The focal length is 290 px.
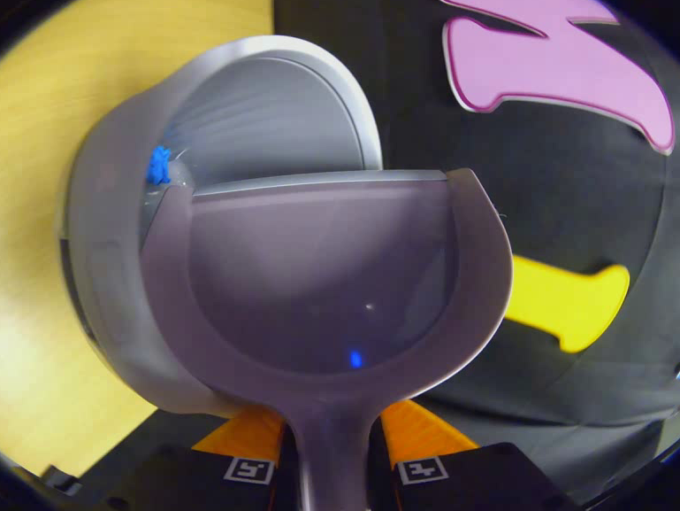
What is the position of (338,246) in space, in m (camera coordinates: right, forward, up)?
(-0.001, 0.161, 0.006)

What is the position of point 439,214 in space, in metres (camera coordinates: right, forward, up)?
(0.062, 0.167, 0.029)

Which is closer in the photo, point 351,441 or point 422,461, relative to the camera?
point 422,461

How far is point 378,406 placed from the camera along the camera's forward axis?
105 mm

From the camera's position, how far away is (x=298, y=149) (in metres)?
0.193

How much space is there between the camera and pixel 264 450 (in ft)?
0.237

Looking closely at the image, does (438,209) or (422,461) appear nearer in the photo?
(422,461)

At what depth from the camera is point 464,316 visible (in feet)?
0.458

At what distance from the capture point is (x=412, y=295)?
157 mm

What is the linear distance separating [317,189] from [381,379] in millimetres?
124

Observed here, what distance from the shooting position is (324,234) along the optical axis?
162 millimetres

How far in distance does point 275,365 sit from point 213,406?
48 mm

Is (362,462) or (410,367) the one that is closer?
(362,462)

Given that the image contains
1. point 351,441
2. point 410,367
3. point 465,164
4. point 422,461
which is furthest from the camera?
point 465,164

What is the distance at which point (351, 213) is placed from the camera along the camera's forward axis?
16.3 centimetres

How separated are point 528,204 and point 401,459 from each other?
435 millimetres

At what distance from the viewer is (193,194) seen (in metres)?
0.162

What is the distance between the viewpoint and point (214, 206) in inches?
6.33

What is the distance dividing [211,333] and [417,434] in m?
0.120

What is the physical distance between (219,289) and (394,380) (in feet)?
0.367

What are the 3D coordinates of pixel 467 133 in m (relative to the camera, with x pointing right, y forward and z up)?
(0.198, 0.370, 0.216)

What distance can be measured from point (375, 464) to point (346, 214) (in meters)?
0.141

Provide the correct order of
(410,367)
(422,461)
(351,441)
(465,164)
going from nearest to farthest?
(422,461), (351,441), (410,367), (465,164)
